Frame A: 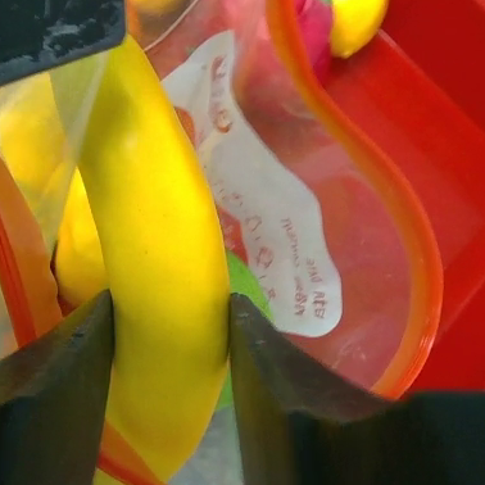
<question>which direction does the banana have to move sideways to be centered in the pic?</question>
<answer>right</answer>
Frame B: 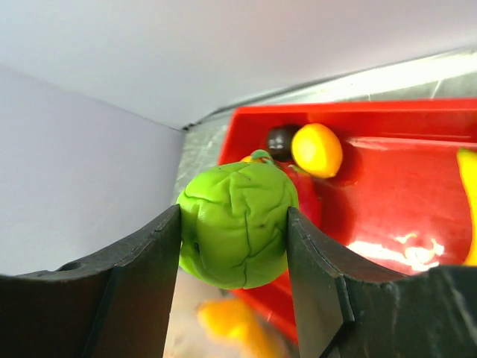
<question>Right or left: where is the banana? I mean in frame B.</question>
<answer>right</answer>
